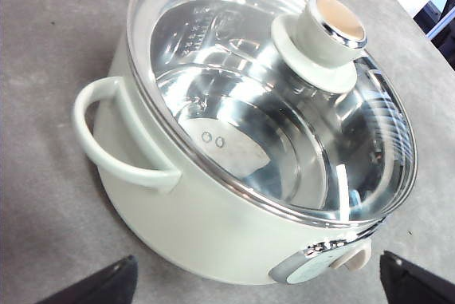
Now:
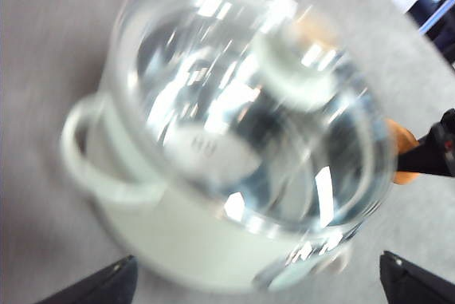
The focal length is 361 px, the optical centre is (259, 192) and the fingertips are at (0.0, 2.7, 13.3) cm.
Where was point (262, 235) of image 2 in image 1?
[284, 224]
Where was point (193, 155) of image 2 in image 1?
[204, 145]
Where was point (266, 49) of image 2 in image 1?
[286, 33]
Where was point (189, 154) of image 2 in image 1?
[201, 143]
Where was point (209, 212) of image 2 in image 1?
[229, 199]
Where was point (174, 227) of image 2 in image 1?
[190, 214]
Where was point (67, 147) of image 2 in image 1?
[79, 120]
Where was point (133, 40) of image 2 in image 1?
[149, 20]
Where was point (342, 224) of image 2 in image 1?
[364, 218]
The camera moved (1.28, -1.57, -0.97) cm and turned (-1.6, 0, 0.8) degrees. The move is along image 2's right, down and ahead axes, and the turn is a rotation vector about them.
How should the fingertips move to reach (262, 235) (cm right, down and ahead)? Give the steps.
Same point in image 1: (284, 224)
Lens distortion: small
Without the rotation = (284, 224) rotated by (1.6, 0, -0.8) degrees = (284, 214)
Parallax in x = 284 − 262 = 22 px
Pixels from centre = 284 − 259 = 25 px
Depth = (focal length × move right − pixels from centre × move ahead) / parallax = (361 × 1.28 − 25 × (-0.97)) / 22 = (462.08 − (-24.25)) / 22 = 486.33 / 22 = 22.1 cm
Right of the camera = (x − centre x) × depth / focal length = (262 − 259) × 22.1 / 361 = 0.2 cm
Down from the camera = (y − centre y) × depth / focal length = (235 − 192) × 22.1 / 361 = 2.6 cm
Offset = (right, down, depth) − fingertips = (0.2, 2.6, 22.1) − (0.0, 2.7, 13.3) = (0.2, -0.1, 8.8) cm
Between the fingers? no
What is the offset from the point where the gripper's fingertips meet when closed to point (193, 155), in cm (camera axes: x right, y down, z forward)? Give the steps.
Same point in image 1: (204, 145)
Lens distortion: small, but the parallax is too slight for a reliable depth
Depth by eye ≈ 38.0 cm
Right of the camera = (x − centre x) × depth / focal length = (193 − 259) × 38.0 / 361 = -6.9 cm
Down from the camera = (y − centre y) × depth / focal length = (155 − 192) × 38.0 / 361 = -3.9 cm
Offset = (right, down, depth) − fingertips = (-6.9, -3.9, 38.0) − (0.0, 2.7, 13.3) = (-6.9, -6.6, 24.7) cm
Between the fingers? no
